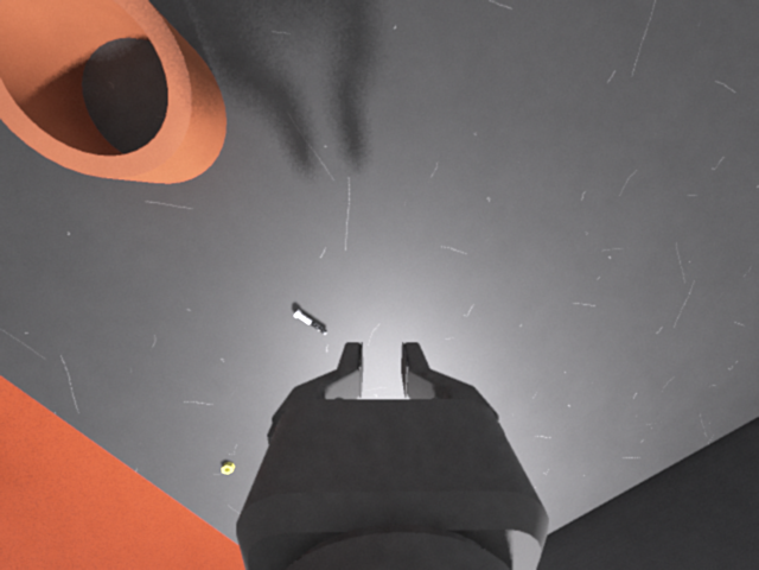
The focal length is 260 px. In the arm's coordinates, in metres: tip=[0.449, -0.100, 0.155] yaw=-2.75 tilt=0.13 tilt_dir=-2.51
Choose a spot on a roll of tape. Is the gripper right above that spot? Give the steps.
Roll of tape: pixel (55, 92)
Going straight down, the gripper lands at: (365, 298)
Error right in the image ≈ -0.186 m
Error up in the image ≈ 0.146 m
Image right, in the arm's axes = (cos(yaw), sin(yaw)) = (cos(-2.75), sin(-2.75)) = (-0.924, -0.382)
Image up, in the arm's axes = (-sin(yaw), cos(yaw)) = (0.382, -0.924)
Move = error right * image right + error up * image up = -0.186 * (-0.924, -0.382) + 0.146 * (0.382, -0.924) = (0.228, -0.064) m
Goal = tip + move = (0.449, -0.100) + (0.228, -0.064) = (0.677, -0.164) m
Distance to move = sqrt(0.228^2 + (-0.064)^2) = 0.237 m
Lined up (within 0.02 m)? 0.237 >= 0.02, so no
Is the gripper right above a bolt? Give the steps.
Bolt: pixel (308, 321)
Going straight down, the gripper lands at: (365, 298)
Error right in the image ≈ -0.051 m
Error up in the image ≈ -0.017 m
Image right, in the arm's axes = (cos(yaw), sin(yaw)) = (cos(-2.75), sin(-2.75)) = (-0.924, -0.382)
Image up, in the arm's axes = (-sin(yaw), cos(yaw)) = (0.382, -0.924)
Move = error right * image right + error up * image up = -0.051 * (-0.924, -0.382) + (-0.017) * (0.382, -0.924) = (0.041, 0.035) m
Goal = tip + move = (0.449, -0.100) + (0.041, 0.035) = (0.490, -0.065) m
Distance to move = sqrt(0.041^2 + 0.035^2) = 0.054 m
Lined up (within 0.02 m)? 0.054 >= 0.02, so no
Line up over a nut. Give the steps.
Nut: pixel (228, 467)
Going straight down, the gripper lands at: (365, 298)
Error right in the image ≈ -0.144 m
Error up in the image ≈ -0.178 m
Image right, in the arm's axes = (cos(yaw), sin(yaw)) = (cos(-2.75), sin(-2.75)) = (-0.924, -0.382)
Image up, in the arm's axes = (-sin(yaw), cos(yaw)) = (0.382, -0.924)
Move = error right * image right + error up * image up = -0.144 * (-0.924, -0.382) + (-0.178) * (0.382, -0.924) = (0.065, 0.219) m
Goal = tip + move = (0.449, -0.100) + (0.065, 0.219) = (0.514, 0.119) m
Distance to move = sqrt(0.065^2 + 0.219^2) = 0.228 m
Already lined up (within 0.02 m)? 0.228 >= 0.02, so no
